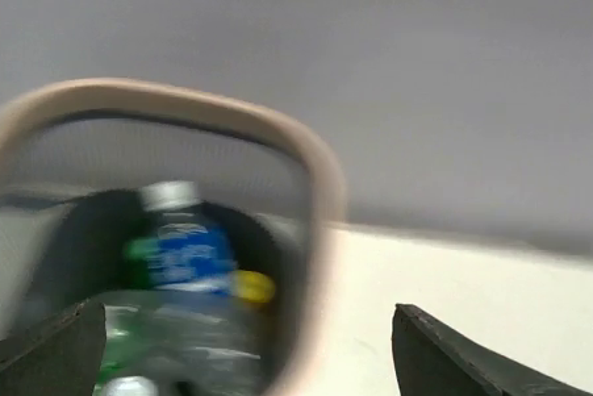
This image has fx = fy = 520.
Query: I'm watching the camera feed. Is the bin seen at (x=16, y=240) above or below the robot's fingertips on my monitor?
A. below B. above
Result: B
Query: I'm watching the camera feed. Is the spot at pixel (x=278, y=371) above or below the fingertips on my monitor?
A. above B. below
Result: B
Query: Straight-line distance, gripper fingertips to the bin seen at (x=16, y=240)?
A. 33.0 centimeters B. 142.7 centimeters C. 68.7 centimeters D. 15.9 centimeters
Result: A
